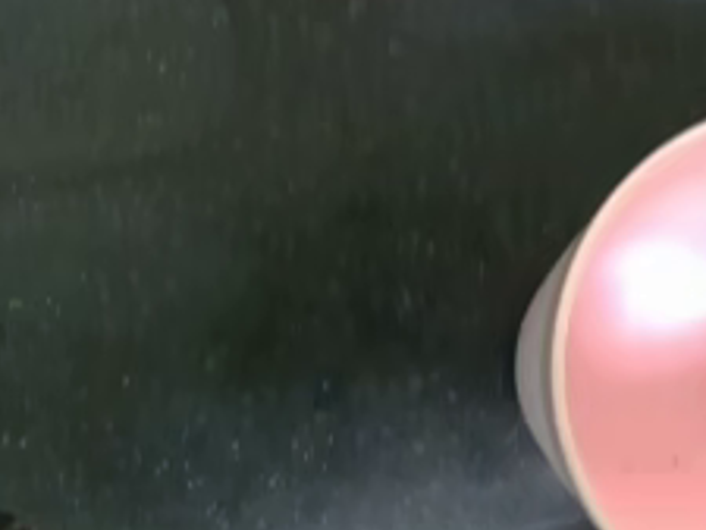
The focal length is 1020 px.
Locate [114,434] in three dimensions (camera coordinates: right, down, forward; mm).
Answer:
(-49, 36, 220)

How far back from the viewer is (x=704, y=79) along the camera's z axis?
242mm

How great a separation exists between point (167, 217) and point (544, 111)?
0.089 metres

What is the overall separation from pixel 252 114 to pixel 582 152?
0.251 feet

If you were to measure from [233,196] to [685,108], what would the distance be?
0.110m

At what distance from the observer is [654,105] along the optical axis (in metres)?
0.240

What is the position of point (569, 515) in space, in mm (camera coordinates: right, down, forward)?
(49, 57, 224)

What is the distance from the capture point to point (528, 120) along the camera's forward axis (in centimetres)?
23.6

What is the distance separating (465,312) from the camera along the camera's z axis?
0.751ft

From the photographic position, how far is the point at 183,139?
0.230 meters

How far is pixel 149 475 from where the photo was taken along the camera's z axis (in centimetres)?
21.9

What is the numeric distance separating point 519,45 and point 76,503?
0.142m

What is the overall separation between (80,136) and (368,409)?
3.39 inches

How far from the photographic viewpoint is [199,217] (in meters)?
0.228

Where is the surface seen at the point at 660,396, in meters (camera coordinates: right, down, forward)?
(0.068, 0.029, 0.217)

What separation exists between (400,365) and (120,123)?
8.1 centimetres

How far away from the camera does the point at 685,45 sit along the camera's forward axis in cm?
24.3

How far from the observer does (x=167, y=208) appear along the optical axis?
0.227 m
